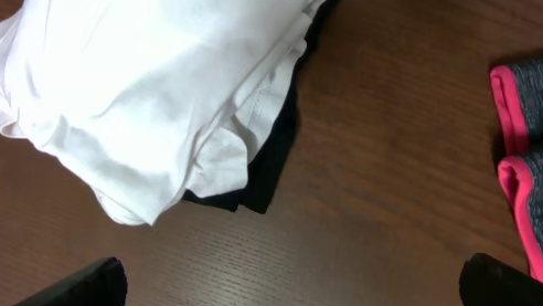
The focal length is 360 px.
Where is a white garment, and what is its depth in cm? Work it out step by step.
Pixel: (130, 73)
Endpoints: (23, 2), (274, 120)
Apparent size = √((274 − 23)² + (120 − 2)²) = 277 px
True size ≈ 17.8 cm
Distance from the camera = focal length × true size / apparent size = 360 × 17.8 / 277 = 23.1 cm
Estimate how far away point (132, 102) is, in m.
0.224
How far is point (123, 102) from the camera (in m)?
0.225
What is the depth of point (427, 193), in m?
0.294
